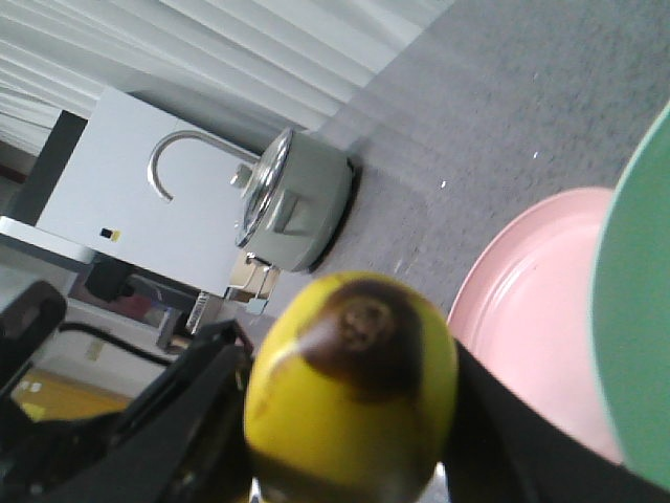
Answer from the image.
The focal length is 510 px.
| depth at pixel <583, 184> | 0.388m. |
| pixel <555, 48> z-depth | 0.500m. |
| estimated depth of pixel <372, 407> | 0.079m. |
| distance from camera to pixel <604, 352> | 0.198m. |
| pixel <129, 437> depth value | 0.170m. |
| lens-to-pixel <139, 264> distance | 1.738m. |
